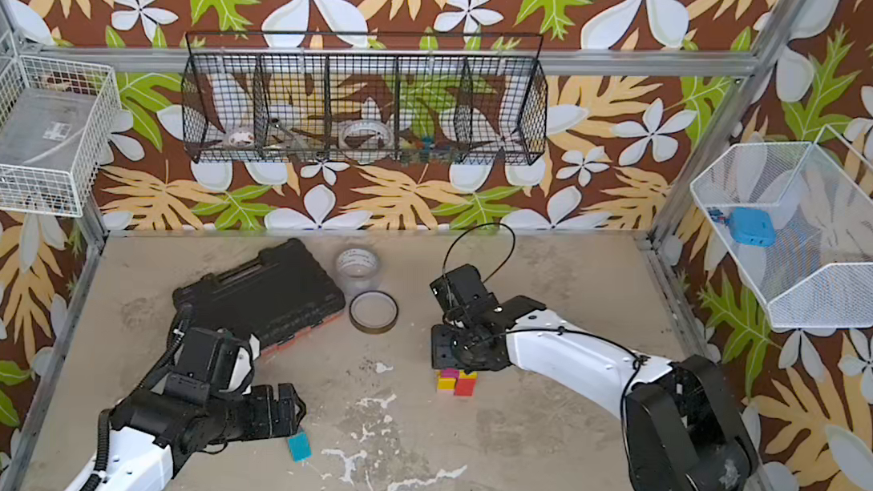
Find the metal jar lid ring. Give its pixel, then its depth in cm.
(369, 307), 110.5 cm
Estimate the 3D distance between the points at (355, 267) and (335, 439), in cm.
36.8
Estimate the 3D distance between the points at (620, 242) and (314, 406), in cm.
74.4
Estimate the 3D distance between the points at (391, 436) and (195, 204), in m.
0.629
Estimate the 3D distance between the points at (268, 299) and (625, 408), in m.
0.680
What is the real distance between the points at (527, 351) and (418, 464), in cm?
34.3
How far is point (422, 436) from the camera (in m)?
0.948
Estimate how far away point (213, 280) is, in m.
1.081
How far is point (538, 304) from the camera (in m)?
0.698
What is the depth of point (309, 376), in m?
1.025
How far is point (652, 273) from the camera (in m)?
1.191
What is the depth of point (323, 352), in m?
1.048
